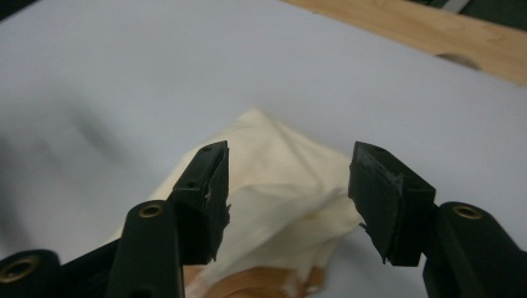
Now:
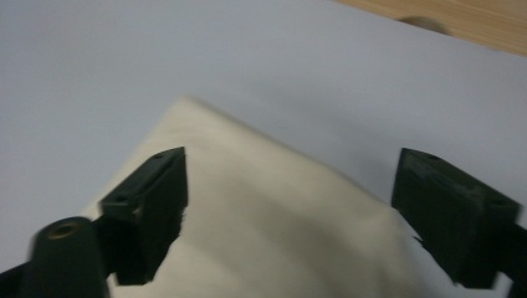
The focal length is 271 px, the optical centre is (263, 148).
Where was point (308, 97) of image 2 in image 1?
[362, 113]
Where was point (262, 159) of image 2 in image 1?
[324, 158]
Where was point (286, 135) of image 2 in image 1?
[343, 141]
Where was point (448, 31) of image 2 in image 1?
[479, 67]
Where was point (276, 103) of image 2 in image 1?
[335, 116]
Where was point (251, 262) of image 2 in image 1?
[316, 234]
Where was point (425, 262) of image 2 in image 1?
hidden
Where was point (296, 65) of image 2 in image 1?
[351, 87]
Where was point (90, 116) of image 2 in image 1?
[182, 114]
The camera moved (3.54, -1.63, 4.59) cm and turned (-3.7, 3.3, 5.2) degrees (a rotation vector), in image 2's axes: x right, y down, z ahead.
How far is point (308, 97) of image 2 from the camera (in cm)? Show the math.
Same point in image 1: (362, 113)
Lens distortion: small
Corrected for the turn = (362, 113) rotated by (3.7, -3.3, -5.2) degrees = (341, 88)
Shift in x = 341 - 308 = 33 px
Pixels from centre = 341 - 263 = 78 px
Depth = (focal length · move right - pixels from centre · move ahead) / shift = (271 · 3.54 - 78 · 4.59) / 33 = (959.34 - 358.02) / 33 = 601.32 / 33 = 18.2 cm
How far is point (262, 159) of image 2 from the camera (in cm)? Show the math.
Same point in image 1: (324, 158)
Lens distortion: small
Corrected for the turn = (324, 158) rotated by (3.7, -3.3, -5.2) degrees = (308, 136)
Shift in x = 308 - 262 = 46 px
Pixels from centre = 308 - 263 = 45 px
Depth = (focal length · move right - pixels from centre · move ahead) / shift = (271 · 3.54 - 45 · 4.59) / 46 = (959.34 - 206.55) / 46 = 752.79 / 46 = 16.4 cm
